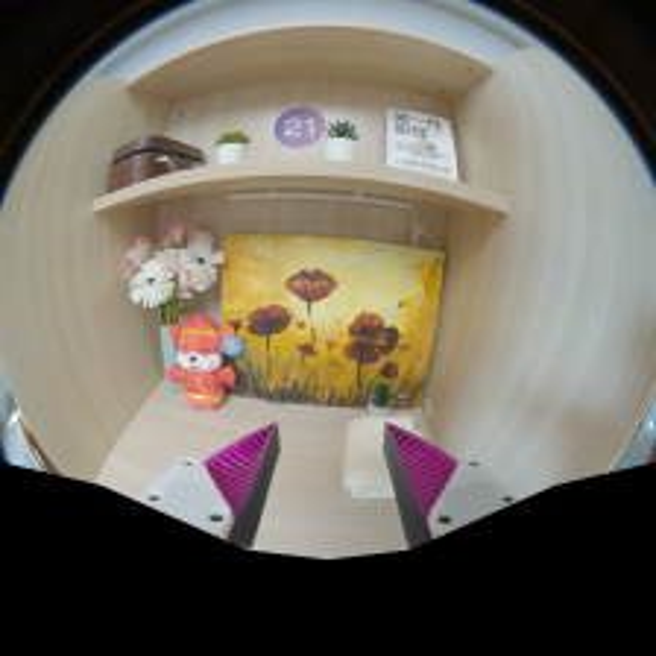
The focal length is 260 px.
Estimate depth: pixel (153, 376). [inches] 23.2in
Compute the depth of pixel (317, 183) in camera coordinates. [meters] 0.337m
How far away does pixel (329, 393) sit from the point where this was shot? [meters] 0.597m
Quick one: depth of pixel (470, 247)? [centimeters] 41.3cm
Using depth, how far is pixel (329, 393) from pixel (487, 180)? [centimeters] 56.4cm
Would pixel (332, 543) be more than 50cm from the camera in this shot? nope
